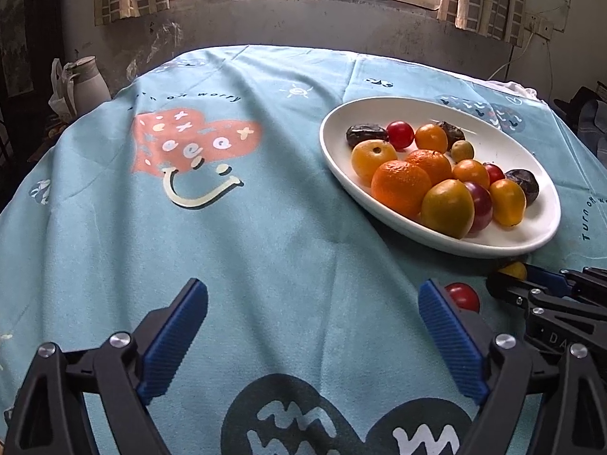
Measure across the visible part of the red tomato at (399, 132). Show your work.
Real size: about 3.0 cm
Opposite edges: (392, 122), (408, 146)
Size in the image = sqrt((408 - 392)^2 + (146 - 122)^2) = 29 px
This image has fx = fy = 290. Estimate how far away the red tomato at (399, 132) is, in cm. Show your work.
Depth = focal length * real size / size in the image = 290 * 3.0 / 29 = 30.0 cm
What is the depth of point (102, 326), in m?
0.13
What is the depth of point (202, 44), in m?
0.97
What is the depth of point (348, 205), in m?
0.22
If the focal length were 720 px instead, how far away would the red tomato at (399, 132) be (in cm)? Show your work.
Depth = focal length * real size / size in the image = 720 * 3.0 / 29 = 74.5 cm
